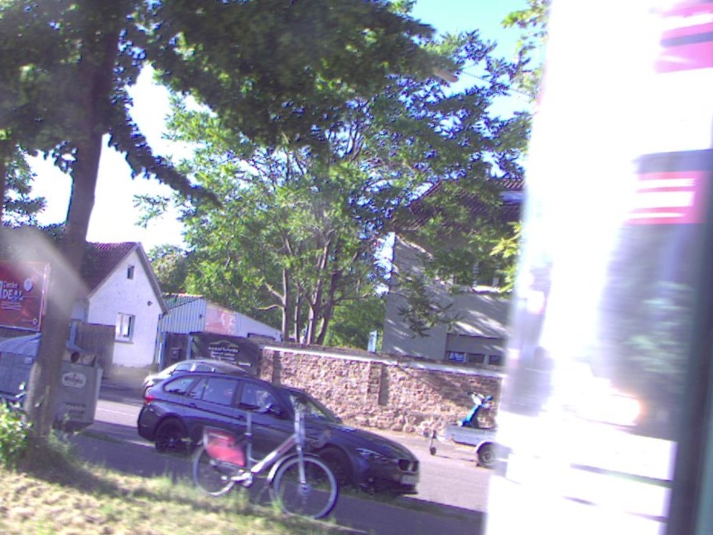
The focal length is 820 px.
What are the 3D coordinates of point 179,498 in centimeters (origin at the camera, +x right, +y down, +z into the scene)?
(-167, 210, 743)

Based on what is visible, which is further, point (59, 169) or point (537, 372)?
point (59, 169)

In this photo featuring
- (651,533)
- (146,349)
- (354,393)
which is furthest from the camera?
(146,349)

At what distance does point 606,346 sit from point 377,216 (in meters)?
20.2

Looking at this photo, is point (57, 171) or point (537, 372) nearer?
point (537, 372)

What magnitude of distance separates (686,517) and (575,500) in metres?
0.36

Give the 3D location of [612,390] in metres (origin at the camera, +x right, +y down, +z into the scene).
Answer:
(0.84, 0.41, 2.89)

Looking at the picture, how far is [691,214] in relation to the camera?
9.38 feet

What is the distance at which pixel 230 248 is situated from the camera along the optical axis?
29.7m

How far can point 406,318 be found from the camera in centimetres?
3054

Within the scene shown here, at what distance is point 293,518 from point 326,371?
61.5ft

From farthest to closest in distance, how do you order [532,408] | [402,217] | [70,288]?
[402,217]
[70,288]
[532,408]

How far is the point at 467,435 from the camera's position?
1993 centimetres

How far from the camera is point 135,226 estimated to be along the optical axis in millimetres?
26767

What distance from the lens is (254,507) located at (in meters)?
7.77

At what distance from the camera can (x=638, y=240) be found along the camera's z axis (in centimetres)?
290

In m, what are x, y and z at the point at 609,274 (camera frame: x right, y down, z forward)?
(0.83, 0.03, 2.92)

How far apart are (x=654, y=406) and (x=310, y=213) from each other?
73.6ft

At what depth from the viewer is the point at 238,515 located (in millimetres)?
7030

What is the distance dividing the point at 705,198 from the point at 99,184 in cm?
632

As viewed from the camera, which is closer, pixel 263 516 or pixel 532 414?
pixel 532 414

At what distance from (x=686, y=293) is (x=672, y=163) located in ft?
1.32

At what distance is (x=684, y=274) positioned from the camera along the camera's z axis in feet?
9.18
